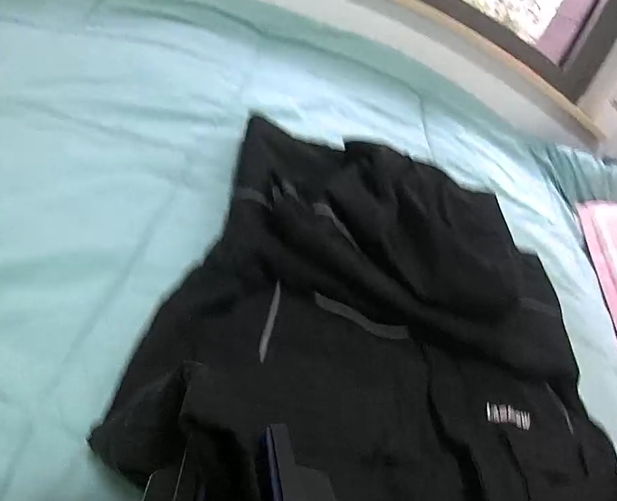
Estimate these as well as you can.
Let me know the depth of pixel 52,83. A rough figure will do. Don't use digits.
Answer: Forty-eight centimetres
Let me know the depth of pixel 84,337. A rough figure will do. Don't use digits.
Answer: Twenty-six centimetres
Let me know the depth of pixel 443,203. A rough figure will do. Don't use digits.
Answer: Forty-six centimetres
Let me know the depth of pixel 246,78. A rough figure will do. Don't use digits.
Answer: Sixty-nine centimetres
Let me know the depth of pixel 292,181. A rough figure will do. Don't use digits.
Answer: Forty-six centimetres
Let me know the depth of pixel 141,161. A rough figure will do. Don't use digits.
Answer: Forty-three centimetres
